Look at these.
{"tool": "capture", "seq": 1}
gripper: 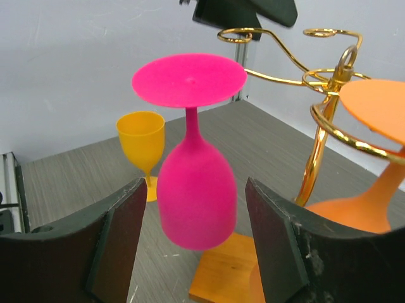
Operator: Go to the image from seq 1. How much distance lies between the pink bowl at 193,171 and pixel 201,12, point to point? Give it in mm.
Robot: 179 millimeters.
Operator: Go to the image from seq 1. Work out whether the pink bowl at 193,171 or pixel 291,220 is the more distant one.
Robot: The pink bowl at 193,171.
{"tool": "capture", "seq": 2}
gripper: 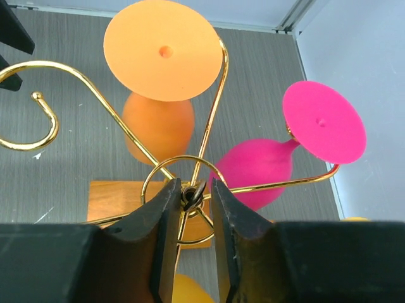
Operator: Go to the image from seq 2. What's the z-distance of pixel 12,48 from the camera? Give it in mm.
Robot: 480 millimeters.
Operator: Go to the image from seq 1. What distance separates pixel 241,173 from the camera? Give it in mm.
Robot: 585 millimeters.
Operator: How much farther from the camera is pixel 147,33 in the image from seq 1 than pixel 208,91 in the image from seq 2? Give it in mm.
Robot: 95 millimeters.
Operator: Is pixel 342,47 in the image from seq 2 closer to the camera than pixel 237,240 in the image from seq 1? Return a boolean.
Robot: False
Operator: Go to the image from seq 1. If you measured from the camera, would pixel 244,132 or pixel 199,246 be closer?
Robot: Pixel 199,246.
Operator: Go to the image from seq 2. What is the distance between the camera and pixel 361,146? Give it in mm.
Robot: 185 millimeters.
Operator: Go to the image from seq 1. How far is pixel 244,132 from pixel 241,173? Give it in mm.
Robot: 182 millimeters.
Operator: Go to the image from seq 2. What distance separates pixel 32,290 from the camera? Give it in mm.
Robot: 29 millimeters.
